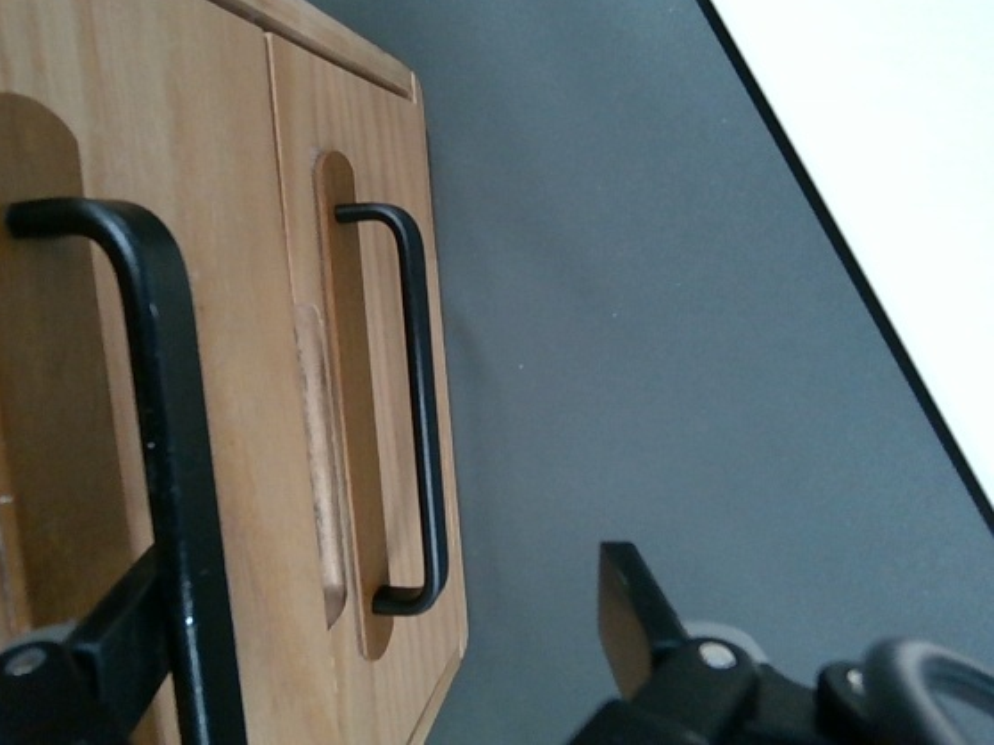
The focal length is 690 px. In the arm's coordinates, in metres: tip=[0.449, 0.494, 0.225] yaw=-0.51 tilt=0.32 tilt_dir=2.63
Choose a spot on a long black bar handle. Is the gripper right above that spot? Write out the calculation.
Long black bar handle: at (394, 601)
Going straight down, the gripper lands at: (553, 357)
Gap right in the picture ≈ -0.044 m
Gap up in the picture ≈ -0.081 m
Picture right, in the arm's axes = (cos(yaw), sin(yaw)) = (cos(-0.51), sin(-0.51)) = (0.873, -0.488)
Picture up, in the arm's axes = (-sin(yaw), cos(yaw)) = (0.488, 0.873)
Move = gap right · picture right + gap up · picture up = -0.044 · (0.873, -0.488) + (-0.081) · (0.488, 0.873) = (-0.078, -0.049) m
Goal = tip + move = (0.449, 0.494) + (-0.078, -0.049) = (0.371, 0.445) m
Distance to move = √((-0.078)² + (-0.049)²) = 0.092 m
Lined up (within 0.02 m)? 0.092 ≥ 0.02, so no
